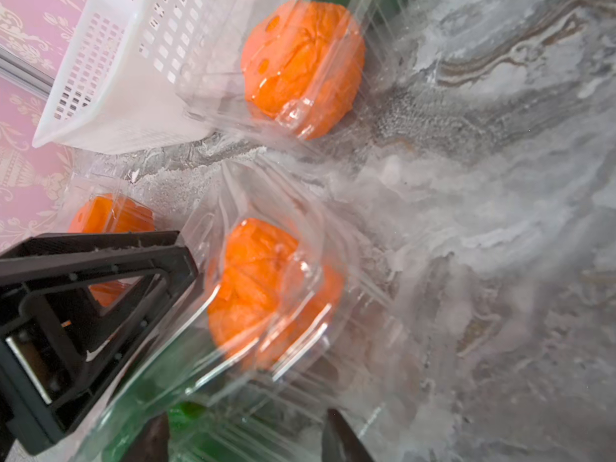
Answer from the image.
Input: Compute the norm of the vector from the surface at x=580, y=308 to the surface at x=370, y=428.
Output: 3.3 in.
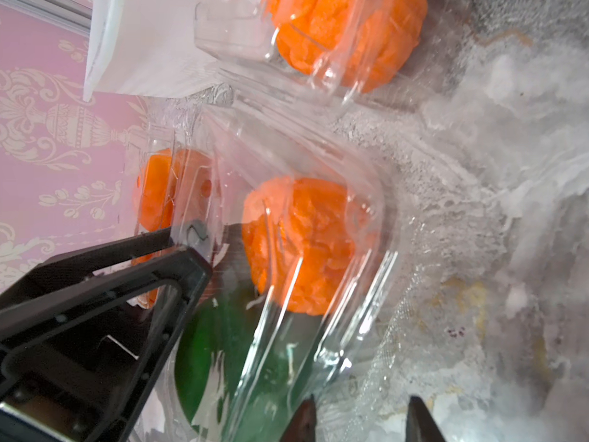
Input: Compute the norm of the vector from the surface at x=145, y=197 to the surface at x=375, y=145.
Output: 6.9 in.
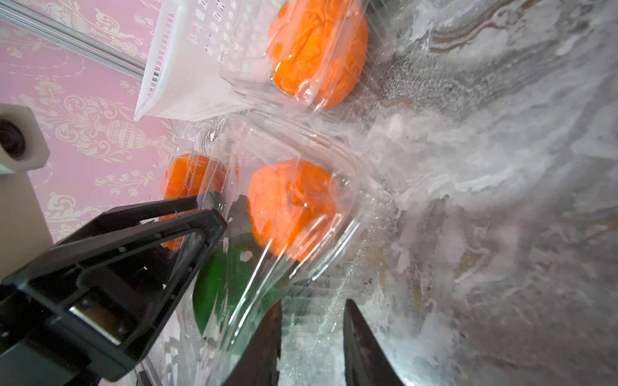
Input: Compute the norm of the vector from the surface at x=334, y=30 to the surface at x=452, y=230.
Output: 4.6 in.
